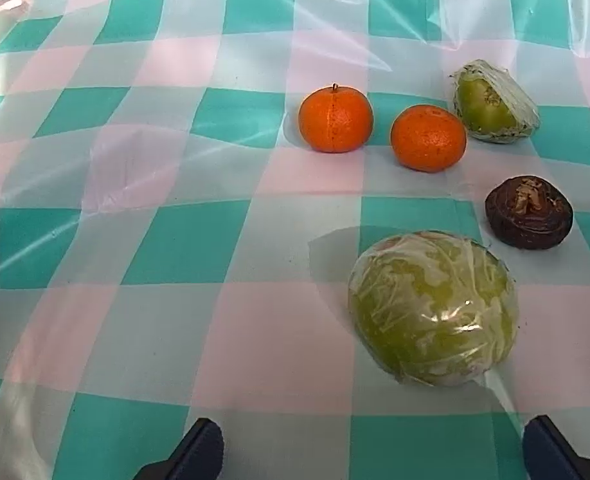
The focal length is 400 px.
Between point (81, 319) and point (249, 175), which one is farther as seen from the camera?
point (249, 175)

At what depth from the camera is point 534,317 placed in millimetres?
133

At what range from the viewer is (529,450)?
89 millimetres

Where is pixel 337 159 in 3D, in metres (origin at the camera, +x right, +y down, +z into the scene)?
(0.024, -0.048, 0.232)

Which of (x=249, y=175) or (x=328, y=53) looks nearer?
(x=249, y=175)

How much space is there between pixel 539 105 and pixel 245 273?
24.0 centimetres

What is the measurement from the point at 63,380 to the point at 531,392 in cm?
18.9

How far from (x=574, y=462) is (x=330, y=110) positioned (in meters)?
0.203

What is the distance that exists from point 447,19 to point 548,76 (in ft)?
0.290

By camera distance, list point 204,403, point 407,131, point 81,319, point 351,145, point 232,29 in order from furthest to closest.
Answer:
point 232,29, point 351,145, point 407,131, point 81,319, point 204,403

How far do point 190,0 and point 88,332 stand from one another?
26.4 centimetres

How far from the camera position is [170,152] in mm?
236

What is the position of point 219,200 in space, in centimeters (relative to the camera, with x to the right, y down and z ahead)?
(-4.2, -2.2, 21.7)

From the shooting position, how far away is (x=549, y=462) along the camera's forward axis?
74 millimetres

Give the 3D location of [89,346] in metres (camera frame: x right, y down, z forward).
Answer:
(-0.095, 0.042, 0.157)

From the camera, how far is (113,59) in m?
0.272

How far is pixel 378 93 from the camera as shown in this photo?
267mm

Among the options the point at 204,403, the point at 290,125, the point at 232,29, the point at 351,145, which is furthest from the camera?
the point at 232,29

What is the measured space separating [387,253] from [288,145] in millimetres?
142

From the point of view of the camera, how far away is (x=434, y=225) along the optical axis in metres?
0.178

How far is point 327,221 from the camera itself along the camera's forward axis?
0.190 meters

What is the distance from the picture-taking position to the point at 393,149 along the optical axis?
0.210 metres

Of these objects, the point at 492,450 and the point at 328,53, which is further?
the point at 328,53
